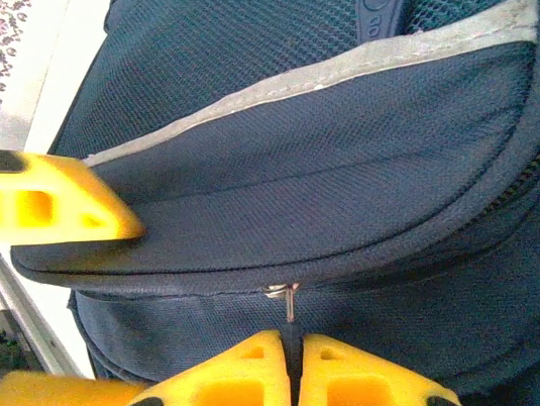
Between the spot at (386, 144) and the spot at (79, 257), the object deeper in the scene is the spot at (79, 257).
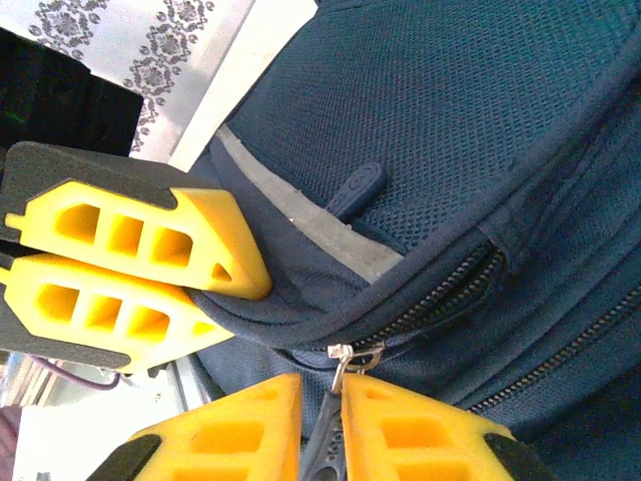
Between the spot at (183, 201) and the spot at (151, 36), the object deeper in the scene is the spot at (151, 36).
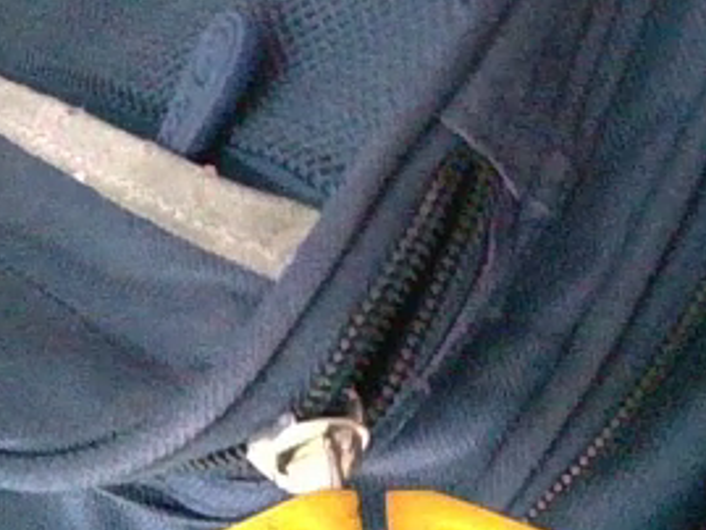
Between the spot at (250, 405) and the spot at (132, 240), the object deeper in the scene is the spot at (132, 240).
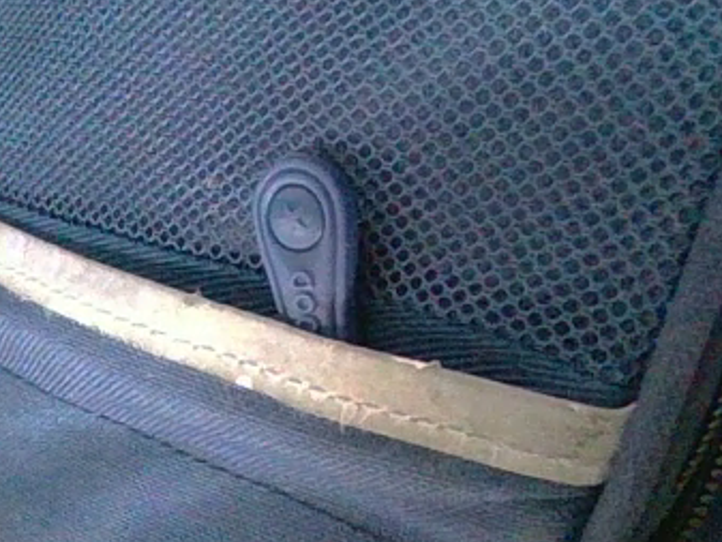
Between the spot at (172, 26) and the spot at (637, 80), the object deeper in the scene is the spot at (172, 26).
